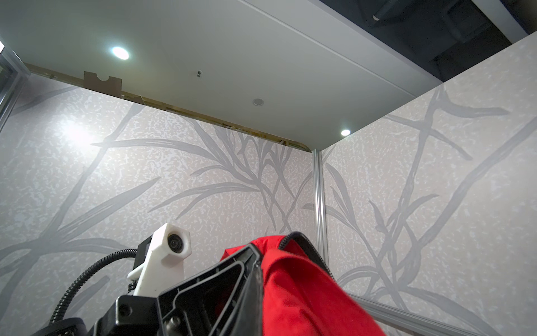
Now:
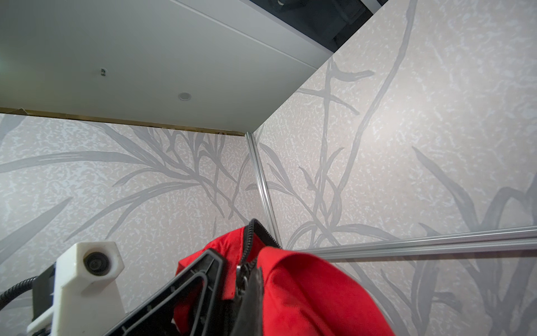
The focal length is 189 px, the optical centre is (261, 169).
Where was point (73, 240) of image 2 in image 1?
[154, 213]
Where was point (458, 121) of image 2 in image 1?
out of view
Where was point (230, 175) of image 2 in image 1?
[289, 189]
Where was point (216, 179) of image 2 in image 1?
[276, 190]
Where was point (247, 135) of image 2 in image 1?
[314, 152]
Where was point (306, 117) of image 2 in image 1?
[390, 148]
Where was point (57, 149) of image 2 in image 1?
[159, 135]
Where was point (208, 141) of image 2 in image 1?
[275, 151]
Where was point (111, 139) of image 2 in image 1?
[197, 134]
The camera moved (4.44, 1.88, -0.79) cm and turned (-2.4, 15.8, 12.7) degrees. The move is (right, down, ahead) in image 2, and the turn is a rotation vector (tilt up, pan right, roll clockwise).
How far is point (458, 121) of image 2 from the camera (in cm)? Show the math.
Same point in image 1: out of view, so can't triangulate
Estimated depth ≈ 39.8 cm
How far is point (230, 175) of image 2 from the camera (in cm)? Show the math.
Same point in image 1: (289, 189)
Lens distortion: small
With the camera's turn undone = (289, 189) rotated by (2.4, -15.8, -12.7) degrees = (240, 180)
Shift in x = 240 - 230 = 10 px
Pixels from centre = 240 - 261 = -21 px
Depth = (focal length · move right - pixels from centre · move ahead) / shift = (189 · 4.44 - (-21) · (-0.79)) / 10 = (839.16 - 16.59) / 10 = 822.57 / 10 = 82.3 cm
